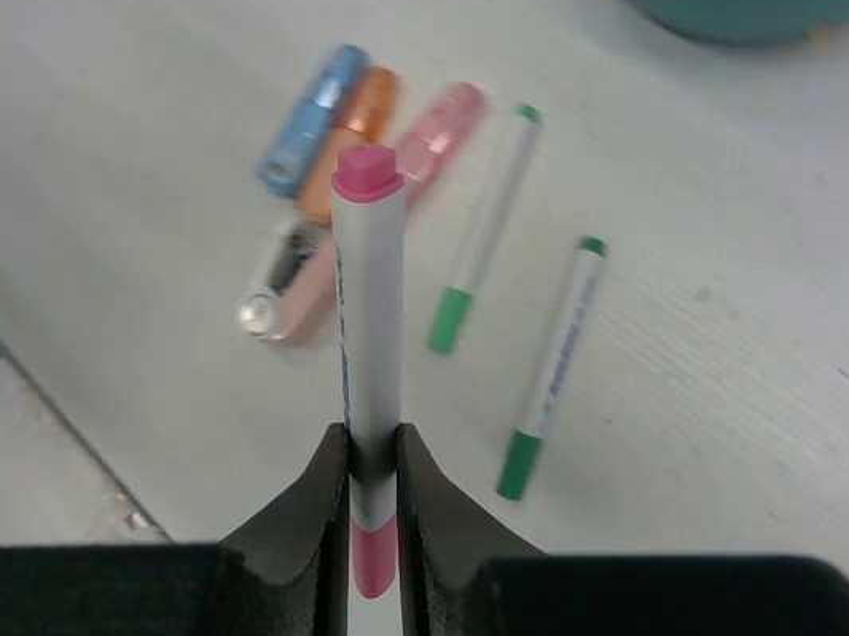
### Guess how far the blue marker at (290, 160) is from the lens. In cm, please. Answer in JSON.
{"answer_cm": 32.3}

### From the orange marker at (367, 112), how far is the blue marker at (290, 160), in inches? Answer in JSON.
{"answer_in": 1.8}

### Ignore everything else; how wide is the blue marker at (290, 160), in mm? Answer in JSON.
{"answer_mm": 22}

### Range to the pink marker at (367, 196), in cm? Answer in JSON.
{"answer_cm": 10.3}

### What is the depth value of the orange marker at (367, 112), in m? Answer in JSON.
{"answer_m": 0.314}

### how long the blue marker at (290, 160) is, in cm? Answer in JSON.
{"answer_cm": 8.4}

